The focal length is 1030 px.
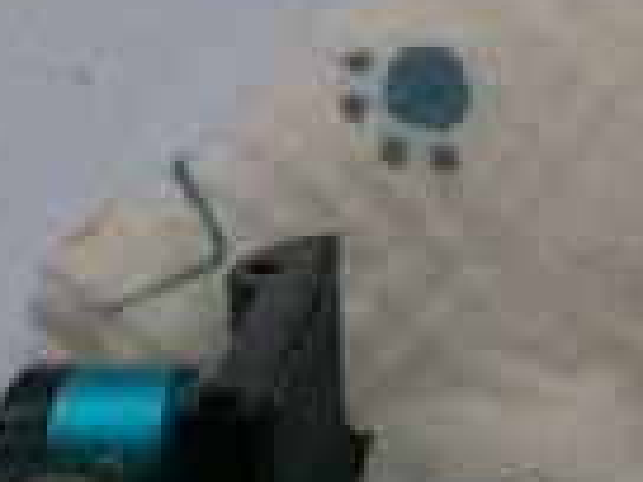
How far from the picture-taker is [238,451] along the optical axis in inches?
2.76

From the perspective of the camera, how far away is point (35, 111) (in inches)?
5.71

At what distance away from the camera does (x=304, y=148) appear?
0.377 feet

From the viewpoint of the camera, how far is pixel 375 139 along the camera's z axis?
11.6 cm

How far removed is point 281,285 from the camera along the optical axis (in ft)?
0.293

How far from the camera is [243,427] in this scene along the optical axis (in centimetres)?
7.0

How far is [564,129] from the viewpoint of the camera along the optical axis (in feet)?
0.377

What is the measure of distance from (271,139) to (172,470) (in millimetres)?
47

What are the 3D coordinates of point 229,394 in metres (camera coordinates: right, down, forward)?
(-0.006, 0.011, 0.073)

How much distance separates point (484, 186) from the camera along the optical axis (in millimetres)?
111

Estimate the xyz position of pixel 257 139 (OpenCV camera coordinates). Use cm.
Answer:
(-0.7, -1.1, 11.5)

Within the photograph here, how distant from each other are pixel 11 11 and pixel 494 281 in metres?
0.088

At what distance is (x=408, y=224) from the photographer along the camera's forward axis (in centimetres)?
10.8

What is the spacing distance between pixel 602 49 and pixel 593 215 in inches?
0.98

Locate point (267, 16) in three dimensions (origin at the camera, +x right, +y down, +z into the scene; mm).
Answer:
(-7, -32, 148)

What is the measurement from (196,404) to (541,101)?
0.207 feet
